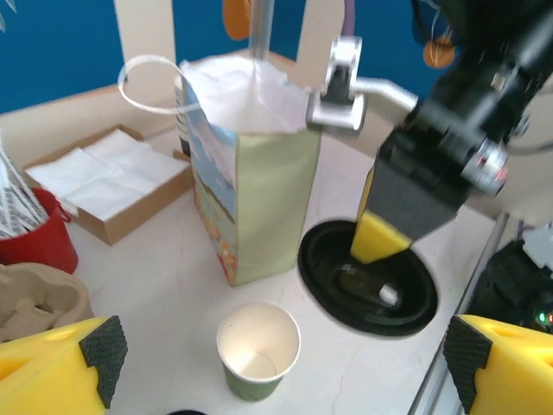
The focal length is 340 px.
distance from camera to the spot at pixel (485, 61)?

8.4 in

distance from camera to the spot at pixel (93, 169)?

24.1 in

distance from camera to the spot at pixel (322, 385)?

17.0 in

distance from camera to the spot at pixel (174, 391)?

15.9 in

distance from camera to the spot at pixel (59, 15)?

21.6 in

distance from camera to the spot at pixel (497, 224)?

28.1 in

